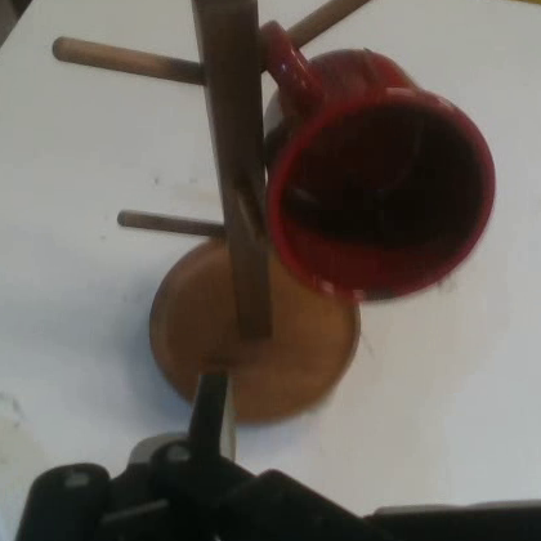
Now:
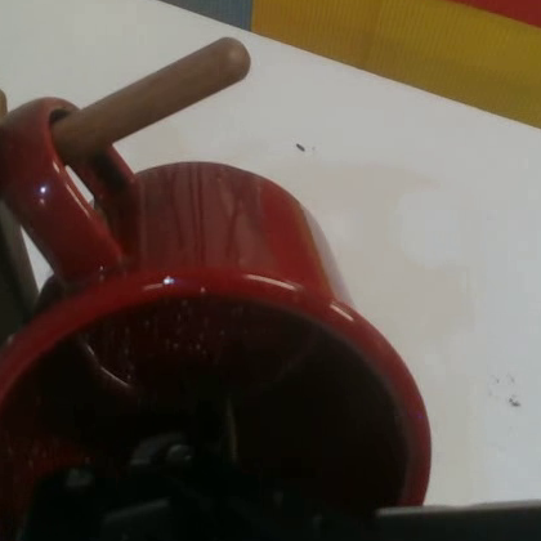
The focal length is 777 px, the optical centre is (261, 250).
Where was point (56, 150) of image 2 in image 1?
[292, 44]
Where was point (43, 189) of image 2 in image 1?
[289, 67]
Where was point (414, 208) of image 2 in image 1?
[464, 85]
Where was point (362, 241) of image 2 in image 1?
hidden
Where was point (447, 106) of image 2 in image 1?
[482, 0]
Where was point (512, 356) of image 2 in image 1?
out of view
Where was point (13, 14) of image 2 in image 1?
out of view
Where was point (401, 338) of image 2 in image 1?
hidden
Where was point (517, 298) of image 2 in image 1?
out of view
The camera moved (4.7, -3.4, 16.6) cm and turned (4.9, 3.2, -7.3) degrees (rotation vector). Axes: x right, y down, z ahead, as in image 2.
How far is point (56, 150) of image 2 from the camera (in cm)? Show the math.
Same point in image 1: (292, 44)
Lens distortion: small
Without the rotation = (292, 44) rotated by (-4.9, -3.2, 7.3) degrees = (270, 117)
Disparity in x = 270 - 56 = 214 px
Pixels from centre = 270 - 261 = 9 px
Depth = (focal length * move right - pixels from centre * move ahead) / disparity = (777 * 4.7 - 9 * 16.6) / 214 = (3651.9 - 149.4) / 214 = 3502.5 / 214 = 16.4 cm
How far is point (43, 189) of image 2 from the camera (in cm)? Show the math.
Same point in image 1: (289, 67)
Lens distortion: small
Without the rotation = (289, 67) rotated by (-4.9, -3.2, 7.3) degrees = (264, 138)
Disparity in x = 264 - 43 = 221 px
Pixels from centre = 264 - 261 = 3 px
Depth = (focal length * move right - pixels from centre * move ahead) / disparity = (777 * 4.7 - 3 * 16.6) / 221 = (3651.9 - 49.8) / 221 = 3602.1 / 221 = 16.3 cm
